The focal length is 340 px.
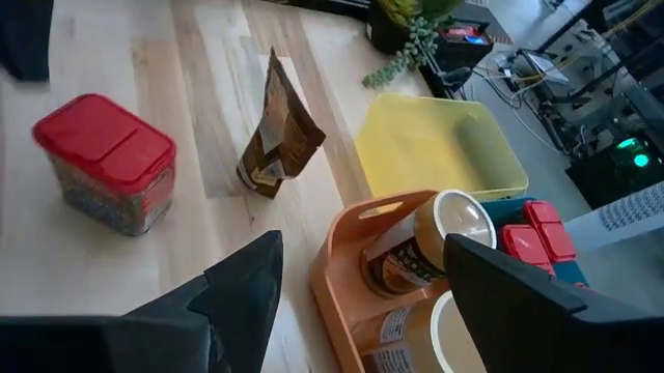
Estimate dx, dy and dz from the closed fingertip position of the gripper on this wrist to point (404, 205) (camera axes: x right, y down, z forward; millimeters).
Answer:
(50, -3, 192)

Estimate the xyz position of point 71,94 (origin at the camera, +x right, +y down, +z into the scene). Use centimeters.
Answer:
(-22.9, -8.0, 28.7)

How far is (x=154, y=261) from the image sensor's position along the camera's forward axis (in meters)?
0.253

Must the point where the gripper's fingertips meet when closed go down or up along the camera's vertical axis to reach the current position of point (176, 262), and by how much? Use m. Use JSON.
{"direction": "down", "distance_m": 0.039}

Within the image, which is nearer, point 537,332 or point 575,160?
point 537,332

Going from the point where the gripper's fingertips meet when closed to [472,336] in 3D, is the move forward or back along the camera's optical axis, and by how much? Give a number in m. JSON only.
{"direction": "back", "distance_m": 0.018}

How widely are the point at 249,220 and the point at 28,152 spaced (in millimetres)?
172

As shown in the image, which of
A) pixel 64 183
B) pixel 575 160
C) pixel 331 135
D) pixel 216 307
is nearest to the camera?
pixel 216 307

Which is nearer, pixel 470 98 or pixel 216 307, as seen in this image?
pixel 216 307

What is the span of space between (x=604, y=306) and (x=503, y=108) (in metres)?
2.808

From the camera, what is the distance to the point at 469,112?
449 millimetres

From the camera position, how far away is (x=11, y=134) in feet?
0.831

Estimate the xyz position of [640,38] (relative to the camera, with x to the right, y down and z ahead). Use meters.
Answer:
(2.426, -1.190, 2.662)

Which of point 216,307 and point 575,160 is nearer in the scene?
point 216,307

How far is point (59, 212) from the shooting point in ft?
0.792

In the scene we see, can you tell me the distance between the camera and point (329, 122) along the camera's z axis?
405mm

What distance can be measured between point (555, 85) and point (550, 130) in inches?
20.43

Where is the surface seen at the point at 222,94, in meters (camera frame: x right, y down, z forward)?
(-0.121, -0.099, 0.357)

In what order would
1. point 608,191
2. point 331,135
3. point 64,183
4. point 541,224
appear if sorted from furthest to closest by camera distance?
point 608,191 > point 331,135 > point 541,224 > point 64,183

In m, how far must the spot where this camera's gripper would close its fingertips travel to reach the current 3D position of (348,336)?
0.153

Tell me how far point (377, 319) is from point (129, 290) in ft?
0.598

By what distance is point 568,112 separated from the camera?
9.193 ft

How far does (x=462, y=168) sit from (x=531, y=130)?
8.154 feet

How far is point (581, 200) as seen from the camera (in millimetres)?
2325

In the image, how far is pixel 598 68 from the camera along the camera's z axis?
3038 millimetres

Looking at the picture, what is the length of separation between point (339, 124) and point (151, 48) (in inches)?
8.55

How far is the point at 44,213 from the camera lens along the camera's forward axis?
0.779ft
